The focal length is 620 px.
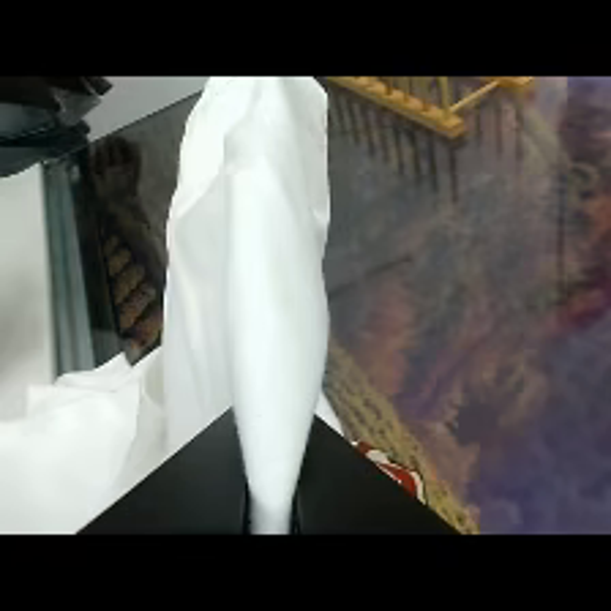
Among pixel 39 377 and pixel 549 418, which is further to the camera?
pixel 39 377

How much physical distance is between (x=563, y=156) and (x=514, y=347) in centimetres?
27.0

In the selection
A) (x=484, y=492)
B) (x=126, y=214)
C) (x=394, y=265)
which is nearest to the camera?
(x=484, y=492)

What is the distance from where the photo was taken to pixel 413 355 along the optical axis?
53.1cm

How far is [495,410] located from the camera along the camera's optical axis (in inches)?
18.54

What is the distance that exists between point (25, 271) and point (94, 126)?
14.83 inches

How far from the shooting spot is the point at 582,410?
0.449 metres

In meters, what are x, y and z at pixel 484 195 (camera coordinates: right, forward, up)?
(0.228, 0.652, 0.149)

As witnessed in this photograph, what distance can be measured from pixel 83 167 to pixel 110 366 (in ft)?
1.755

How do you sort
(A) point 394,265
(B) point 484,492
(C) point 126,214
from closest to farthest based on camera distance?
1. (B) point 484,492
2. (A) point 394,265
3. (C) point 126,214

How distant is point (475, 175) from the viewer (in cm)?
68.0

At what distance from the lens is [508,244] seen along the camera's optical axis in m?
0.590

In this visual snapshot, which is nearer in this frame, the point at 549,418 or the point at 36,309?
the point at 549,418

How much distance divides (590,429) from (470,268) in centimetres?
19.8

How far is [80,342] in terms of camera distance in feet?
2.259

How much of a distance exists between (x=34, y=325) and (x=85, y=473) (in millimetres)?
269

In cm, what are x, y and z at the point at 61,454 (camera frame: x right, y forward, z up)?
(-18.2, 56.1, -10.4)

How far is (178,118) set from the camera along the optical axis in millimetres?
1042

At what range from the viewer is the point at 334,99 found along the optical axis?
913 mm

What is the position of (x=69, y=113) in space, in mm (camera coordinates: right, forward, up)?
(-334, 1072, 385)

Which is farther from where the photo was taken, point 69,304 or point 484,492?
point 69,304

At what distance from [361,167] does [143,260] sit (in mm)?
290

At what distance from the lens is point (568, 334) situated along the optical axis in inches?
19.61
